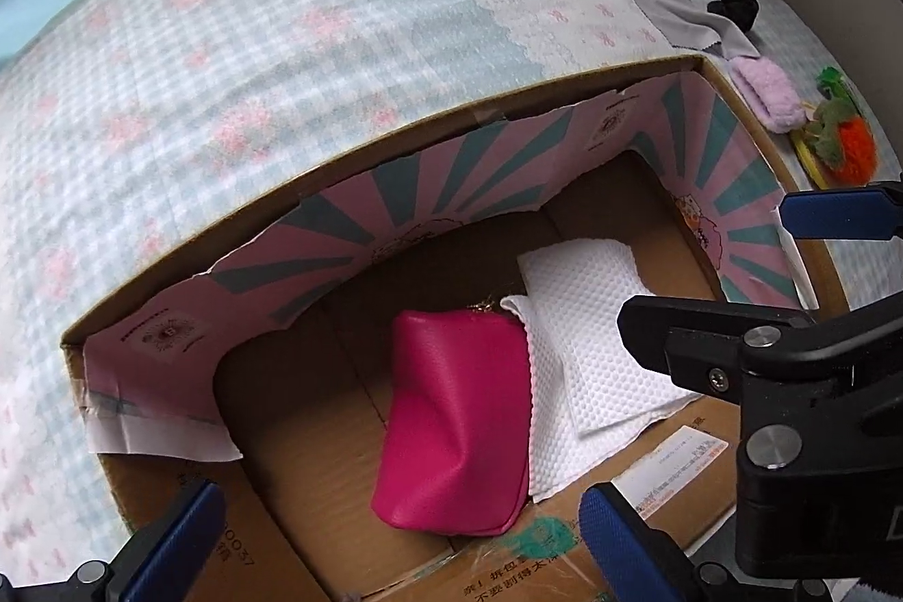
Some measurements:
- teleop here, will the pink pouch seen at [455, 459] fit between the pads at 10 cm open? Yes or no?
- Yes
- So how long's the pink pouch seen at [455, 459]?
- 9.6 cm
- From the camera, how far is the white towel?
- 19.0 cm
